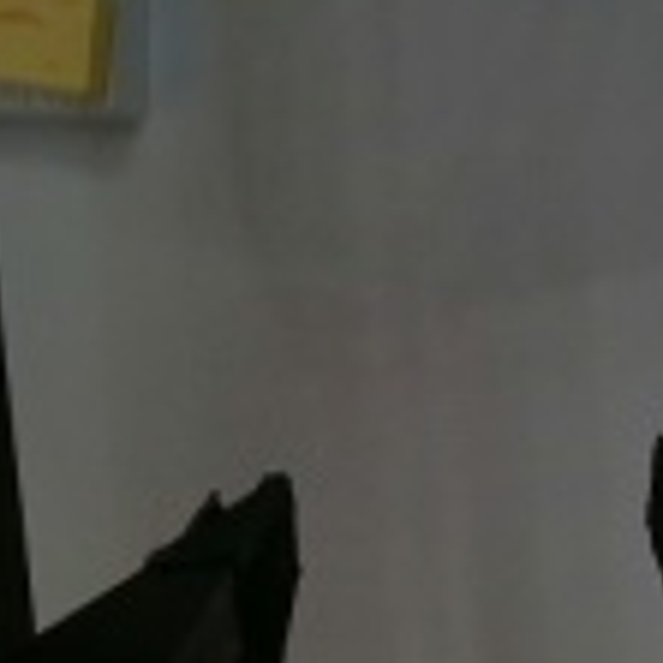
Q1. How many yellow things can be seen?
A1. Just one.

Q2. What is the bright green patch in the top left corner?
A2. That patch is yellow, not green.

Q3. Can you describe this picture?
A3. It is a dim, blurry view of a mostly plain grey surface, with dark gripper-like shapes along the lower left and right edges and part of a yellow item with a greyish border in the upper left corner.

Q4. Tell me if the spot at (x=409, y=170) is beyond 50 centimeters from the camera. Write 1 for yes and 0 for no.
A4. 0

